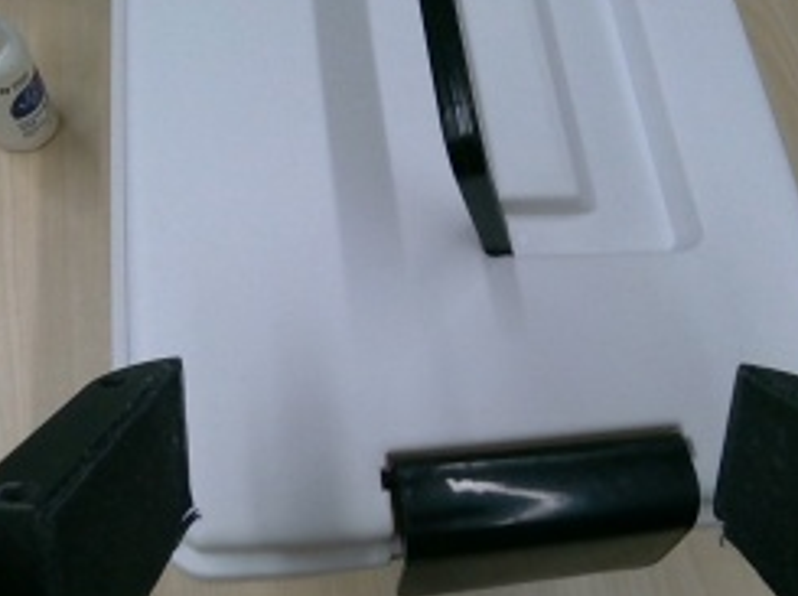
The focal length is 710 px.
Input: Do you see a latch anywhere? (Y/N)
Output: Y
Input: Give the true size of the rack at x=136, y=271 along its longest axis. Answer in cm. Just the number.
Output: No rack in this image
